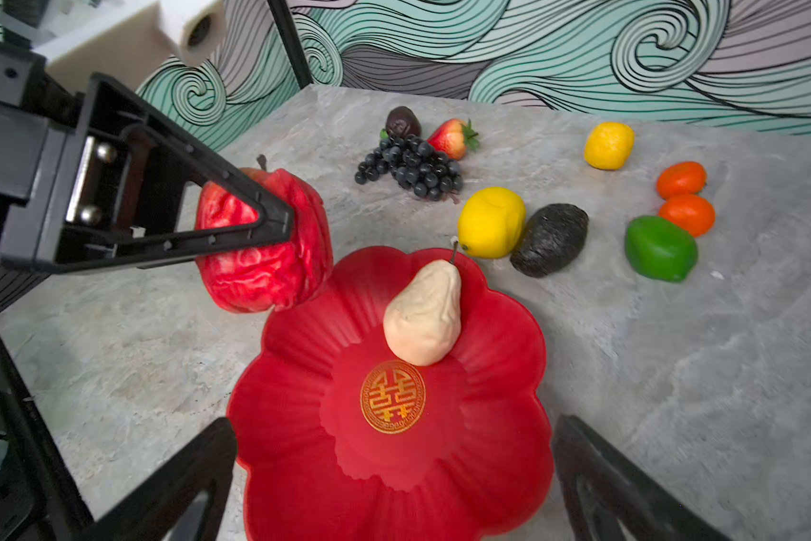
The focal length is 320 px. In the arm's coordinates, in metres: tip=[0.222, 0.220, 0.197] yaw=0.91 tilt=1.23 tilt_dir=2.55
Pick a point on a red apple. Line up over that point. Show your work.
Red apple: pixel (264, 251)
Going straight down, the gripper lands at: (434, 512)
Offset right in the picture: about -0.056 m
Offset up in the picture: about 0.072 m
Picture right, in the arm's axes = (cos(yaw), sin(yaw)) = (cos(0.91), sin(0.91)) = (0.614, 0.790)
Picture up, in the arm's axes = (-sin(yaw), cos(yaw)) = (-0.790, 0.614)
Move = offset right * picture right + offset up * picture up = -0.056 * (0.614, 0.790) + 0.072 * (-0.790, 0.614) = (-0.091, 0.000) m
New position = tip + move = (0.222, 0.220) + (-0.091, 0.000) = (0.131, 0.220) m
Length of the move = sqrt((-0.091)^2 + 0.000^2) = 0.091 m
Lined up to begin with (within 0.02 m)? 0.091 >= 0.02, so no
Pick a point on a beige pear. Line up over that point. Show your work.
Beige pear: pixel (424, 315)
Going straight down, the gripper lands at: (434, 512)
Offset right in the picture: about 0.007 m (measured parallel to the ground, though from here the point appears left of the landing spot)
Offset up in the picture: about 0.115 m
Picture right, in the arm's axes = (cos(yaw), sin(yaw)) = (cos(0.91), sin(0.91)) = (0.614, 0.790)
Picture up, in the arm's axes = (-sin(yaw), cos(yaw)) = (-0.790, 0.614)
Move = offset right * picture right + offset up * picture up = 0.007 * (0.614, 0.790) + 0.115 * (-0.790, 0.614) = (-0.087, 0.076) m
New position = tip + move = (0.222, 0.220) + (-0.087, 0.076) = (0.135, 0.296) m
Length of the move = sqrt((-0.087)^2 + 0.076^2) = 0.116 m
Lined up to begin with (within 0.02 m)? 0.116 >= 0.02, so no
